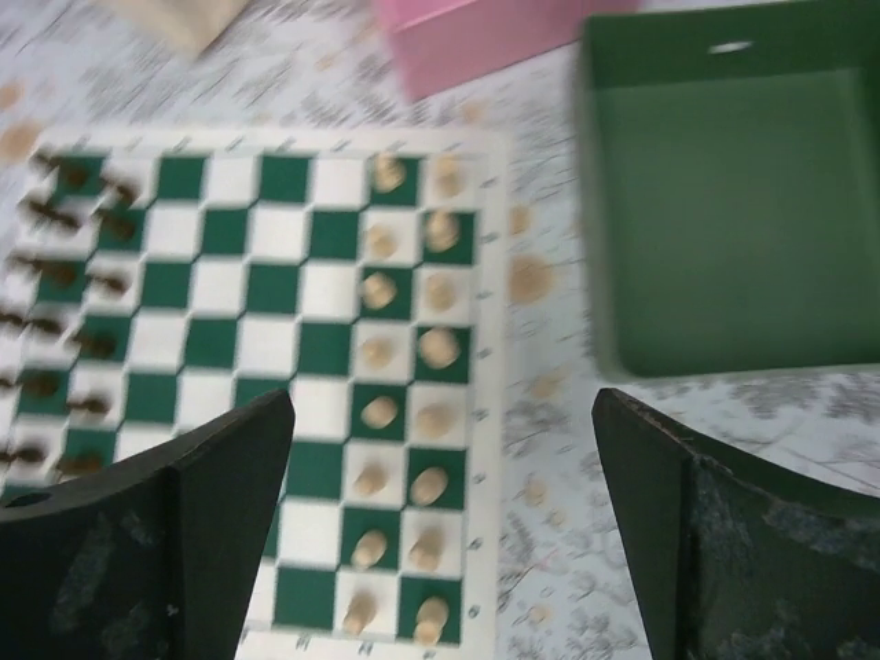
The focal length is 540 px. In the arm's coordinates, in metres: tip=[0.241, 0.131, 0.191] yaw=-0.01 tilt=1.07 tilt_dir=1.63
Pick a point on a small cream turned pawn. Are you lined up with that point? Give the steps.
Small cream turned pawn: at (371, 546)
Where the gripper would land if lowered straight down: (478, 424)
Error right in the picture ≈ -0.063 m
Error up in the picture ≈ -0.071 m
Picture right, in the arm's axes = (cos(yaw), sin(yaw)) = (cos(-0.01), sin(-0.01)) = (1.000, -0.010)
Picture up, in the arm's axes = (-sin(yaw), cos(yaw)) = (0.010, 1.000)
Move = error right · picture right + error up · picture up = -0.063 · (1.000, -0.010) + (-0.071) · (0.010, 1.000) = (-0.064, -0.070) m
Target = tip + move = (0.241, 0.131) + (-0.064, -0.070) = (0.177, 0.061) m
Distance to move = √((-0.064)² + (-0.070)²) = 0.095 m
Lined up (within 0.02 m)? 0.095 ≥ 0.02, so no
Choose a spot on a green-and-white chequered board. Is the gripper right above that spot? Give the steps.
Green-and-white chequered board: at (245, 260)
Where the gripper would land if lowered straight down: (478, 424)
Error right in the picture ≈ -0.149 m
Error up in the picture ≈ 0.107 m
Picture right, in the arm's axes = (cos(yaw), sin(yaw)) = (cos(-0.01), sin(-0.01)) = (1.000, -0.010)
Picture up, in the arm's axes = (-sin(yaw), cos(yaw)) = (0.010, 1.000)
Move = error right · picture right + error up · picture up = -0.149 · (1.000, -0.010) + 0.107 · (0.010, 1.000) = (-0.148, 0.108) m
Target = tip + move = (0.241, 0.131) + (-0.148, 0.108) = (0.093, 0.239) m
Distance to move = √((-0.148)² + 0.108²) = 0.183 m
Lined up (within 0.02 m)? 0.183 ≥ 0.02, so no
